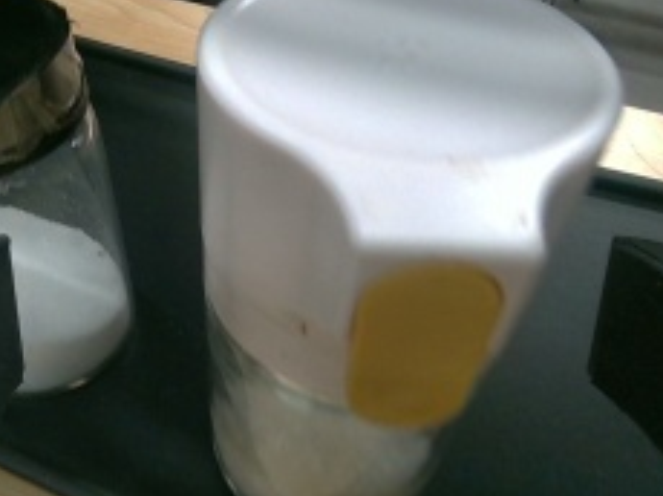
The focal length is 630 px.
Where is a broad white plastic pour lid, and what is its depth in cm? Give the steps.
Pixel: (407, 93)
Endpoints: (200, 84), (543, 255)
Span in pixels = √((543 − 200)² + (255 − 84)²) = 383 px
Real span ≈ 4.8 cm
Distance = focal length × real span ÷ span in pixels = 630 × 4.8 ÷ 383 = 7.9 cm
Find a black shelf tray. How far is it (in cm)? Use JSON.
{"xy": [557, 488], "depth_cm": 17.3}
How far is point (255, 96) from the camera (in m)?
0.080
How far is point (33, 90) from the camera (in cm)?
12.8
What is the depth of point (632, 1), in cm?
173.6
